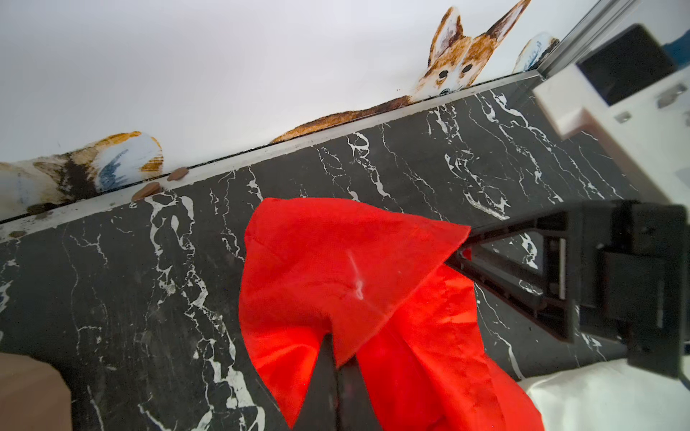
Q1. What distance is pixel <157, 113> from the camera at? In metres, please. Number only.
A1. 0.207

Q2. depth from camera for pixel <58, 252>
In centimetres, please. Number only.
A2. 19.9

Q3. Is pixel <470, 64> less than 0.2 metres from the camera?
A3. No.

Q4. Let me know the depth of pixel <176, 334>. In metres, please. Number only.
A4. 0.191

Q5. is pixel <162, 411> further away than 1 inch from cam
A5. Yes.

